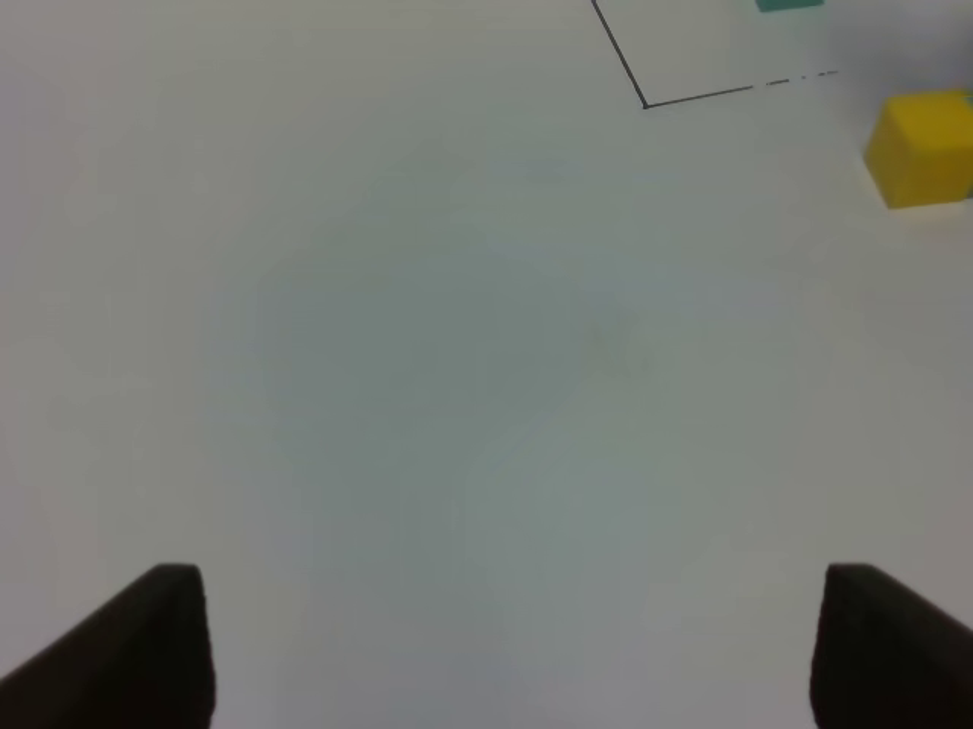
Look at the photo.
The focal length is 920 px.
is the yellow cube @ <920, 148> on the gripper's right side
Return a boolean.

True

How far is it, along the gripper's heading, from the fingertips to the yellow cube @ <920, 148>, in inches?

14.6 inches

